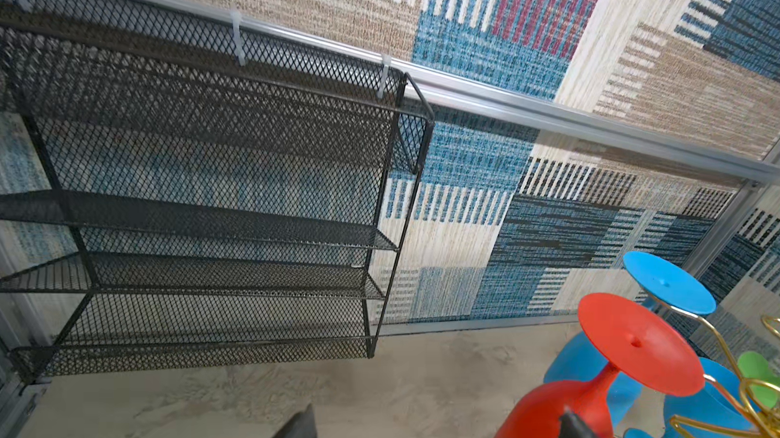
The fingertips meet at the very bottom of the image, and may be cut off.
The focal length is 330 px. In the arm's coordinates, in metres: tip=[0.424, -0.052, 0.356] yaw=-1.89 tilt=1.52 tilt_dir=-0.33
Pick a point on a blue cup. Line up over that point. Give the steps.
Blue cup: at (578, 362)
Going straight down, the gripper lands: below the image
Error right in the image ≈ 0.184 m
Error up in the image ≈ 0.177 m
Image right, in the arm's axes = (cos(yaw), sin(yaw)) = (cos(-1.89), sin(-1.89)) = (-0.314, -0.949)
Image up, in the arm's axes = (-sin(yaw), cos(yaw)) = (0.949, -0.314)
Move = error right × image right + error up × image up = 0.184 × (-0.314, -0.949) + 0.177 × (0.949, -0.314) = (0.110, -0.230) m
New position = tip + move = (0.424, -0.052) + (0.110, -0.230) = (0.534, -0.282) m
Distance to move = √(0.110² + (-0.230)²) = 0.255 m
Lined up already (within 0.02 m)? 0.255 ≥ 0.02, so no
